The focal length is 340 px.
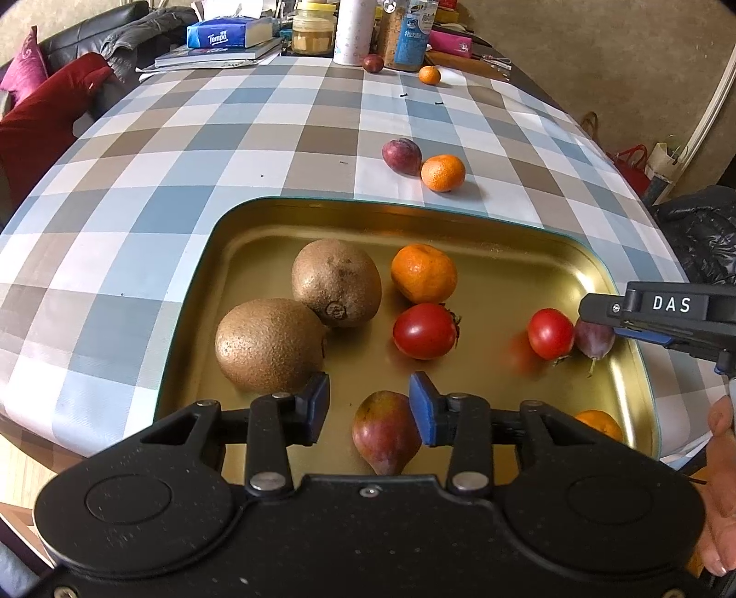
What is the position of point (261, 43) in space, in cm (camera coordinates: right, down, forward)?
(-22.7, -52.9, 53.4)

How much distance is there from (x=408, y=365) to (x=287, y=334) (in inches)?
3.17

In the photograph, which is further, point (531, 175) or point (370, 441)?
point (531, 175)

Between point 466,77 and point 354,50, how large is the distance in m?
0.213

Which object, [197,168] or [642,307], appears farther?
[197,168]

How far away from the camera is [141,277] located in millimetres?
211

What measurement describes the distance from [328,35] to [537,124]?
0.421 metres

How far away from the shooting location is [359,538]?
4.6cm

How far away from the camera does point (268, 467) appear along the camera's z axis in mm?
64

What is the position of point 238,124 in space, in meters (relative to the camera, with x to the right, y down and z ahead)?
(-0.156, -0.207, 0.345)

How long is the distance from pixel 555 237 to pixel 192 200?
0.309 m

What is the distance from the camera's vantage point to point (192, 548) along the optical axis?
3.8 cm

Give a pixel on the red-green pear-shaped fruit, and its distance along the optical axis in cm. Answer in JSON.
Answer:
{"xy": [384, 435], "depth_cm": 14.0}

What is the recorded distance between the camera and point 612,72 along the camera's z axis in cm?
124.0

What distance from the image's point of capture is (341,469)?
0.540 ft

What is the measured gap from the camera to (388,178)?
0.311 meters

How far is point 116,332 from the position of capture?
0.183 m

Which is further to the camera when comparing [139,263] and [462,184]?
[462,184]
